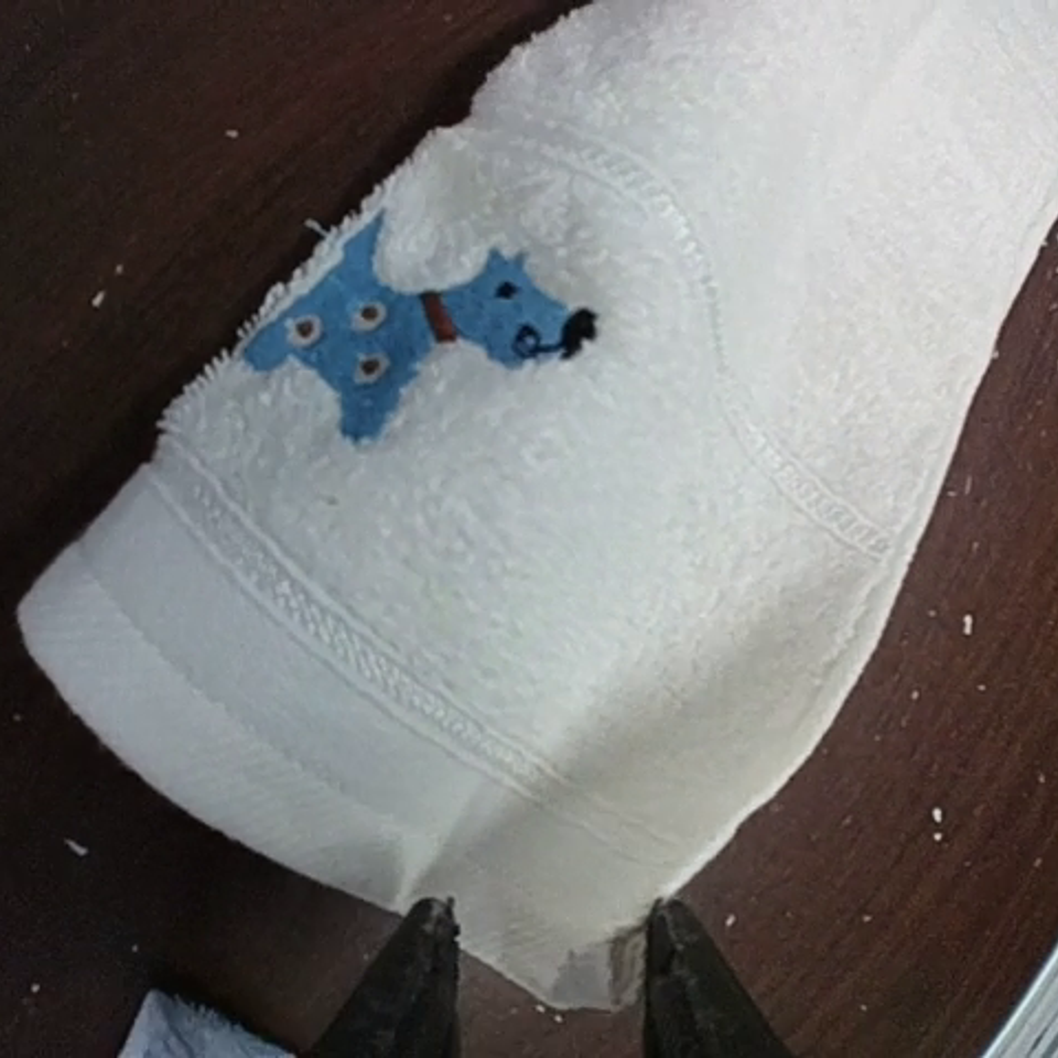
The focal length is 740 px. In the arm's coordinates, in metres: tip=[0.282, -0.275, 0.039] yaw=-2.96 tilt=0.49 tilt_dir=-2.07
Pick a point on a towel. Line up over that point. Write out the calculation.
Towel: at (494, 574)
Spot straight below the gripper: (502, 864)
Error right in the image ≈ -0.003 m
Error up in the image ≈ 0.048 m
Image right, in the arm's axes = (cos(yaw), sin(yaw)) = (cos(-2.96), sin(-2.96)) = (-0.984, -0.181)
Image up, in the arm's axes = (-sin(yaw), cos(yaw)) = (0.181, -0.984)
Move = error right × image right + error up × image up = -0.003 × (-0.984, -0.181) + 0.048 × (0.181, -0.984) = (0.012, -0.047) m
Goal = tip + move = (0.282, -0.275) + (0.012, -0.047) = (0.294, -0.322) m
Length of the move = √(0.012² + (-0.047)²) = 0.049 m
Already lined up (within 0.02 m)? 0.049 ≥ 0.02, so no
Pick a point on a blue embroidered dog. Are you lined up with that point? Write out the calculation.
Blue embroidered dog: at (362, 331)
Spot straight below the gripper: (502, 864)
Error right in the image ≈ -0.022 m
Error up in the image ≈ 0.082 m
Image right, in the arm's axes = (cos(yaw), sin(yaw)) = (cos(-2.96), sin(-2.96)) = (-0.984, -0.181)
Image up, in the arm's axes = (-sin(yaw), cos(yaw)) = (0.181, -0.984)
Move = error right × image right + error up × image up = -0.022 × (-0.984, -0.181) + 0.082 × (0.181, -0.984) = (0.036, -0.077) m
Goal = tip + move = (0.282, -0.275) + (0.036, -0.077) = (0.318, -0.352) m
Length of the move = √(0.036² + (-0.077)²) = 0.085 m
Lined up (within 0.02 m)? 0.085 ≥ 0.02, so no
